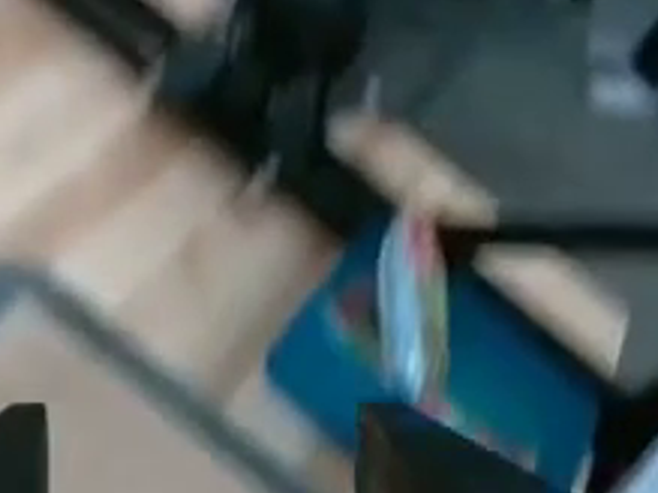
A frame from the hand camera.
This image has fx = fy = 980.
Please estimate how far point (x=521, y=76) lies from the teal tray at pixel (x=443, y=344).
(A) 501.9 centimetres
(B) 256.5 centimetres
(B) 256.5 centimetres
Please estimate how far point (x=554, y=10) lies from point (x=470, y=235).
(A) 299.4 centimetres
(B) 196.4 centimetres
(A) 299.4 centimetres
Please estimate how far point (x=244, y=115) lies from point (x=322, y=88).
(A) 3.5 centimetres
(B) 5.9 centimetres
(B) 5.9 centimetres
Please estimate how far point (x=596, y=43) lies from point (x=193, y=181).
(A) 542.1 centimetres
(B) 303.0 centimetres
(B) 303.0 centimetres
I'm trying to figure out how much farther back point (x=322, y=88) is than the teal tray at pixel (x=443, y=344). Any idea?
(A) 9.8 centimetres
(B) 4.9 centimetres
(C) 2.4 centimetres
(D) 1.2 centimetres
(A) 9.8 centimetres
